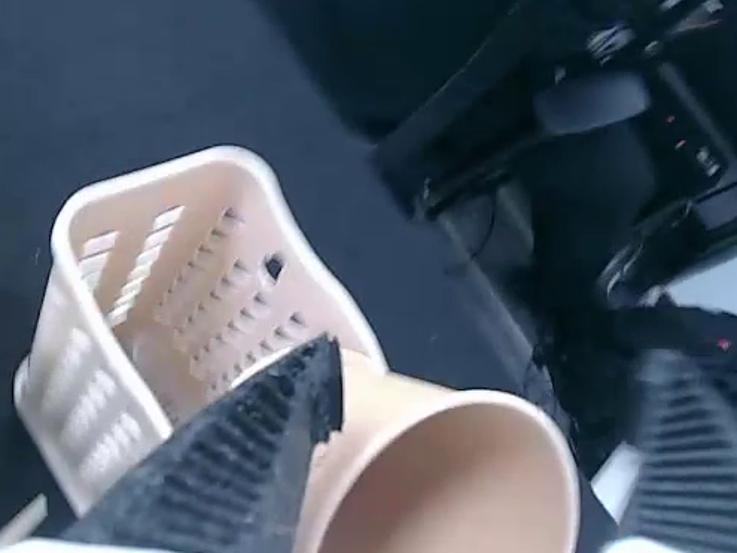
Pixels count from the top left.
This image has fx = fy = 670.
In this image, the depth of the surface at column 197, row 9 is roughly 45.4cm.
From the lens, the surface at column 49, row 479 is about 31.3cm away.
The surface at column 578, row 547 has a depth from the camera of 43.2cm.
